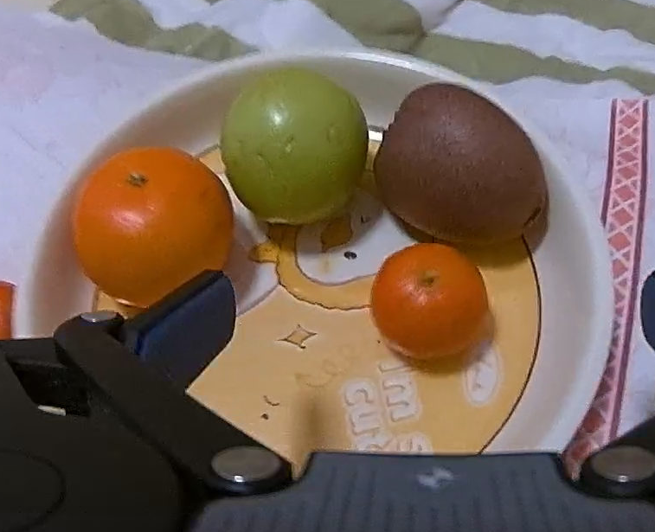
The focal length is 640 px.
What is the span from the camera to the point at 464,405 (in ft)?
0.67

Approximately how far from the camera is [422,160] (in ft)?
0.71

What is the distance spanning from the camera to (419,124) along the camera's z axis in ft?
0.71

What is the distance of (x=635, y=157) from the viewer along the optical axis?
25.6cm

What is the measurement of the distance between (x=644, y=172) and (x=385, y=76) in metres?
0.12

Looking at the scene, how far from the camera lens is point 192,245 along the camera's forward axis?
0.21 metres

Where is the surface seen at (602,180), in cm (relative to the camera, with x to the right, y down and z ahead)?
(11.5, -3.3, 25.2)

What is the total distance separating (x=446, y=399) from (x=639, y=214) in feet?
0.36

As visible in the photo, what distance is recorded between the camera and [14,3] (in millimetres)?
671

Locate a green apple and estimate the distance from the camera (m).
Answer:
(292,144), 0.214 m

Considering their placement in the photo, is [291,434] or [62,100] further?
[62,100]

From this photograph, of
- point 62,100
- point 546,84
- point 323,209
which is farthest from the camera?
point 546,84

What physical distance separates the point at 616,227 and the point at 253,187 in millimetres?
140

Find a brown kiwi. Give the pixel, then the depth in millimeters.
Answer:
[459, 162], 211 millimeters

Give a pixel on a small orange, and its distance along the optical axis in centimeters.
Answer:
(429,300), 19.7 centimeters

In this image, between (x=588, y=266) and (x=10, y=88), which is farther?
(x=10, y=88)

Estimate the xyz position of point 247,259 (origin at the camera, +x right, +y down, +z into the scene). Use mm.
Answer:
(-30, -2, 243)

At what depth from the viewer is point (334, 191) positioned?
0.22 meters

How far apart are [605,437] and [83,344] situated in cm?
16.4

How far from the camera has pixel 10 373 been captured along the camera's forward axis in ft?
0.26

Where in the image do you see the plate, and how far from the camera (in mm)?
(585,251), 202 mm
